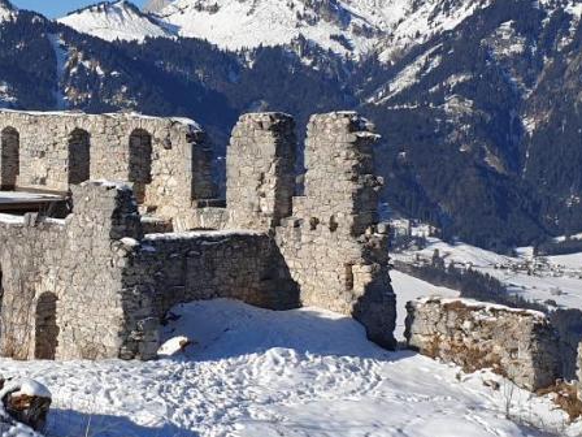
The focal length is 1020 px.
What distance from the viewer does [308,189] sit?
23092 mm

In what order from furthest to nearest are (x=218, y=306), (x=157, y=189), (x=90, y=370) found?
1. (x=157, y=189)
2. (x=218, y=306)
3. (x=90, y=370)

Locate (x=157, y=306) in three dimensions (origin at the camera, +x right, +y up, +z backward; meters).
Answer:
(-2.51, -1.65, -19.08)

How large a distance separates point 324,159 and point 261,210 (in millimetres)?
2042

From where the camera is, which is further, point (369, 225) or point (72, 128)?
point (72, 128)

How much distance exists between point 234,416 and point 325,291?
7.20 metres

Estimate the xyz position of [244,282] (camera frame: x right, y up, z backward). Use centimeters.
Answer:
(-105, -143, -2275)

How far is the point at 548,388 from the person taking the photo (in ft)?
65.2

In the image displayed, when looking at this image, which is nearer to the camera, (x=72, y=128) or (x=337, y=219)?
(x=337, y=219)

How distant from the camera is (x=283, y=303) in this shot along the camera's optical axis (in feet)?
77.2

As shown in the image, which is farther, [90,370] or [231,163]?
[231,163]

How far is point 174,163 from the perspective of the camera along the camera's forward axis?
27.0 metres

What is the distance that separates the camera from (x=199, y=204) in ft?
85.0

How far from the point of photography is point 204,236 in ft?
70.9

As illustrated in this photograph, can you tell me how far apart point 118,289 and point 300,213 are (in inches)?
239

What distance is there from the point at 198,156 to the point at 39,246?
23.4 feet

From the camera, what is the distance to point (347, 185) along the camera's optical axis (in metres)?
22.5

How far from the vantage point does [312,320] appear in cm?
2176

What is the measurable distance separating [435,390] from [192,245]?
5.67 meters

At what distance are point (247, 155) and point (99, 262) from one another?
19.5 feet

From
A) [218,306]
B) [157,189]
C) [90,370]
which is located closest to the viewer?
[90,370]

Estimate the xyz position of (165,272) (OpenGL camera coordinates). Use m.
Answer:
(-2.53, -1.09, -20.45)

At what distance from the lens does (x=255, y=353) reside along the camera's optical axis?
19358 mm
